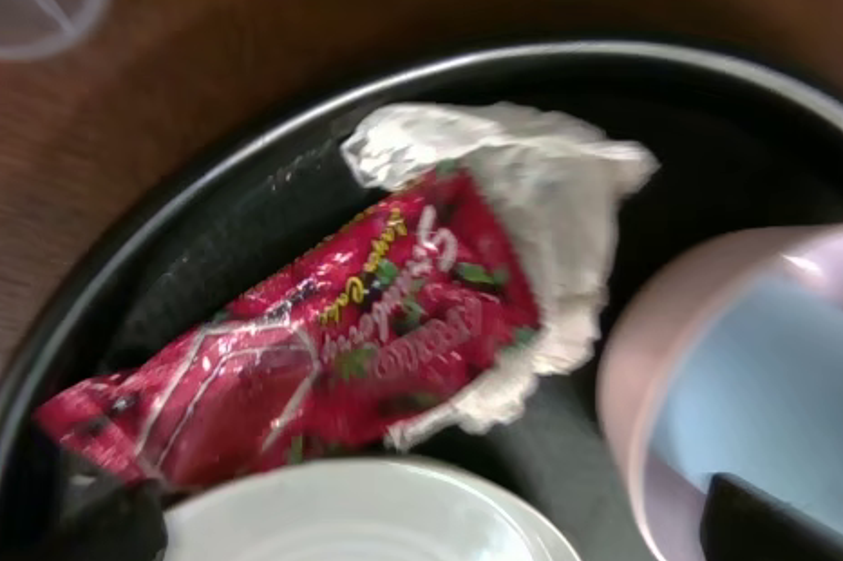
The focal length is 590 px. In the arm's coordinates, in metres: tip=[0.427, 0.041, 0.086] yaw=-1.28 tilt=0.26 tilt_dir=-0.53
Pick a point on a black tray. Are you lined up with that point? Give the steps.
Black tray: at (775, 160)
Going straight down, the gripper lands at: (388, 357)
Offset right in the image: about 0.128 m
Offset up in the image: about 0.050 m
Image right, in the arm's axes = (cos(yaw), sin(yaw)) = (cos(-1.28), sin(-1.28)) = (0.287, -0.958)
Image up, in the arm's axes = (-sin(yaw), cos(yaw)) = (0.958, 0.287)
Move = offset right * image right + offset up * image up = 0.128 * (0.287, -0.958) + 0.050 * (0.958, 0.287) = (0.085, -0.108) m
Target = tip + move = (0.427, 0.041) + (0.085, -0.108) = (0.512, -0.067) m
Length of the move = sqrt(0.085^2 + (-0.108)^2) = 0.137 m
Lined up (within 0.02 m)? 0.137 >= 0.02, so no
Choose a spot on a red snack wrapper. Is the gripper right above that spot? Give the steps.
Red snack wrapper: at (360, 335)
Going straight down, the gripper lands at: (388, 357)
Offset right in the image: about -0.007 m
Offset up in the image: about 0.004 m
Image right, in the arm's axes = (cos(yaw), sin(yaw)) = (cos(-1.28), sin(-1.28)) = (0.287, -0.958)
Image up, in the arm's axes = (-sin(yaw), cos(yaw)) = (0.958, 0.287)
Move = offset right * image right + offset up * image up = -0.007 * (0.287, -0.958) + 0.004 * (0.958, 0.287) = (0.002, 0.008) m
Target = tip + move = (0.427, 0.041) + (0.002, 0.008) = (0.429, 0.049) m
Length of the move = sqrt(0.002^2 + 0.008^2) = 0.008 m
Lined up (within 0.02 m)? 0.008 < 0.02, so yes
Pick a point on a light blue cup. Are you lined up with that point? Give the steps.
Light blue cup: at (811, 409)
Going straight down, the gripper lands at: (388, 357)
Offset right in the image: about 0.099 m
Offset up in the image: about -0.005 m
Image right, in the arm's axes = (cos(yaw), sin(yaw)) = (cos(-1.28), sin(-1.28)) = (0.287, -0.958)
Image up, in the arm's axes = (-sin(yaw), cos(yaw)) = (0.958, 0.287)
Move = offset right * image right + offset up * image up = 0.099 * (0.287, -0.958) + (-0.005) * (0.958, 0.287) = (0.024, -0.096) m
Target = tip + move = (0.427, 0.041) + (0.024, -0.096) = (0.451, -0.055) m
Length of the move = sqrt(0.024^2 + (-0.096)^2) = 0.099 m
Lined up (within 0.02 m)? 0.099 >= 0.02, so no
